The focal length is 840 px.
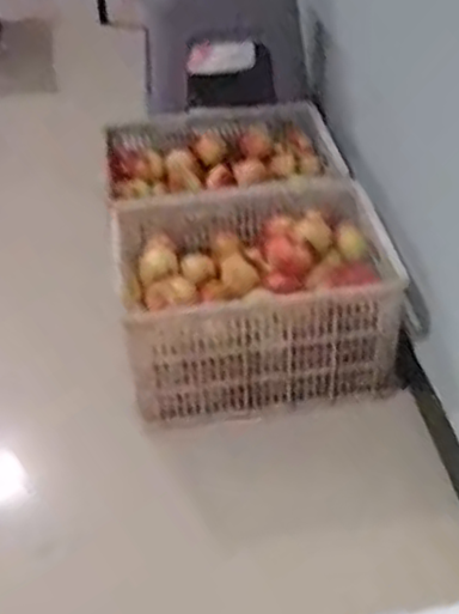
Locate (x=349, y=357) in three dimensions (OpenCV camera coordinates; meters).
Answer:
(0.208, 0.087, 1.450)

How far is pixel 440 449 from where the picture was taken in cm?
159.1

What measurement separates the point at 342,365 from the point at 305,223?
0.28 metres

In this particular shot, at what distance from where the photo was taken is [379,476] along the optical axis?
5.089ft

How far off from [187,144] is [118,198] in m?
0.25

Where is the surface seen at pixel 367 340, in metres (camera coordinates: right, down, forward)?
(0.237, 0.057, 1.434)

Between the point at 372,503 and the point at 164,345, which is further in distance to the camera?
the point at 372,503

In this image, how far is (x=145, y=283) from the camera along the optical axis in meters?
1.50

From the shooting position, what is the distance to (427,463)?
1.54m

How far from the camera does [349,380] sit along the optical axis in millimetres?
1478

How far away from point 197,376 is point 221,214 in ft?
1.12

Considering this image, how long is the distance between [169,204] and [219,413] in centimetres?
40.3

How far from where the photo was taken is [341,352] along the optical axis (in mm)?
1443

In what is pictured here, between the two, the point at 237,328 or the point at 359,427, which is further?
the point at 359,427

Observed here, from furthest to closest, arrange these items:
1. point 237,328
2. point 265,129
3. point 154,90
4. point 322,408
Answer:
point 154,90 → point 265,129 → point 322,408 → point 237,328

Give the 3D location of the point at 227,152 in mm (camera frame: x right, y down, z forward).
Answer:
(-3, -342, 1863)

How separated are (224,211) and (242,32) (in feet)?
1.82

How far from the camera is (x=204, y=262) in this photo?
153.3 centimetres

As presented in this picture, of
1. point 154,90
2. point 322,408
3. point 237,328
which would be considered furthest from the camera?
point 154,90

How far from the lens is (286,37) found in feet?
6.30

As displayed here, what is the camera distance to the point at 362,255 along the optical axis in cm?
150.7

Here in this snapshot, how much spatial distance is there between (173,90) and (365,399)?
0.95 m

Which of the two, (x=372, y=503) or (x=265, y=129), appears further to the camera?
(x=265, y=129)
